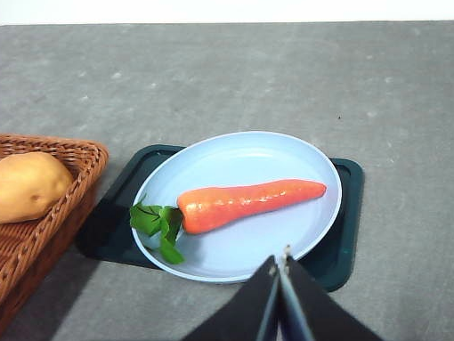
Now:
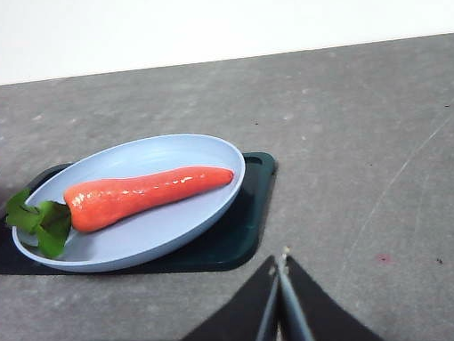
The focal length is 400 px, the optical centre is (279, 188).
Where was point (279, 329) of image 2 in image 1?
on the gripper
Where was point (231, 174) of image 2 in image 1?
[325, 188]
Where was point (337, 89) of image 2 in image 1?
[423, 83]
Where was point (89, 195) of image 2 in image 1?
[201, 204]
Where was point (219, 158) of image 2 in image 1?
[311, 167]
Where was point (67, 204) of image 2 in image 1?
[179, 208]
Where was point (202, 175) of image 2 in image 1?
[299, 190]
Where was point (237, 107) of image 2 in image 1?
[317, 92]
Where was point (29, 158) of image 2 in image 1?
[119, 128]
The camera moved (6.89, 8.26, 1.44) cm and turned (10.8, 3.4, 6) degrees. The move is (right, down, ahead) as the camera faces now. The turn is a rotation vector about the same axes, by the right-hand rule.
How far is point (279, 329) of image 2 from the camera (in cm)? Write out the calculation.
In image 1: it moves with the camera, so can't triangulate
Estimated depth ~ 12.3 cm
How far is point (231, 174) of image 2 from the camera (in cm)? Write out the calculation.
In image 1: (325, 188)
Lens distortion: small
Corrected for the turn = (325, 188) rotated by (-10.8, -3.4, -6) degrees = (305, 260)
Shift in y = 260 - 174 = 86 px
Pixels from centre = 260 - 188 = 72 px
Depth = (focal length * move down - pixels from centre * move ahead) / shift = (400 * 8.26 - 72 * 1.44) / 86 = (3304 - 103.68) / 86 = 3200.32 / 86 = 37.2 cm
